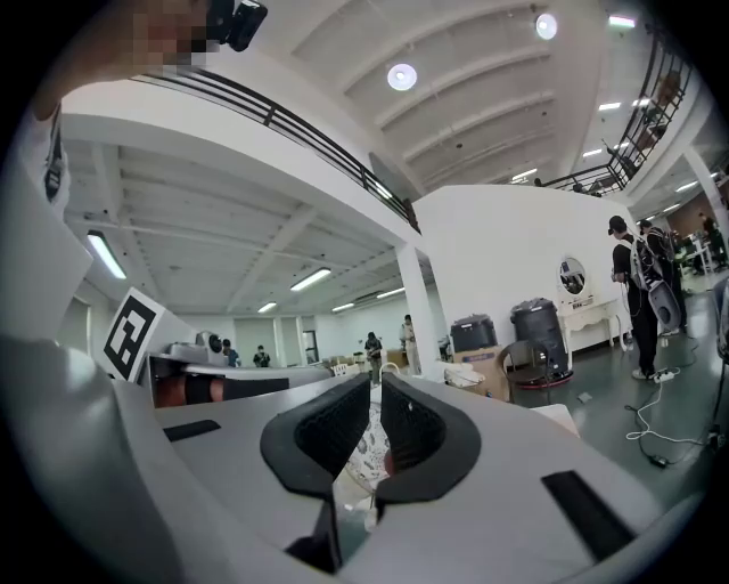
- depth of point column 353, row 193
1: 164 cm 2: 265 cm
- 1
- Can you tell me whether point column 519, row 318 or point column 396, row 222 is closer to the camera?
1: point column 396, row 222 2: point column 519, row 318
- 2
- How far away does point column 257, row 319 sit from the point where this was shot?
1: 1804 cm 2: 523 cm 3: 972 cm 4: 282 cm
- 2
